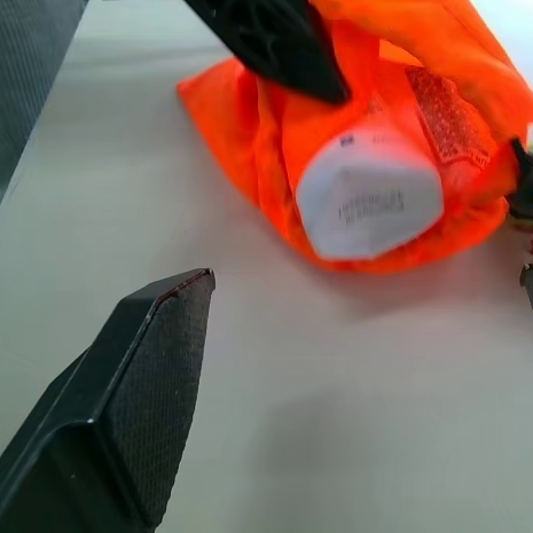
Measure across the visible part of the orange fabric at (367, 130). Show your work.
True size ≈ 9.6 cm
Endpoints: (258, 206), (497, 41)
Apparent size = √((497 - 258)² + (206 - 41)²) = 290 px
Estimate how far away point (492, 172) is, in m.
0.137
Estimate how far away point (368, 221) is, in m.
0.139
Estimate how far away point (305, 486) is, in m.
0.108
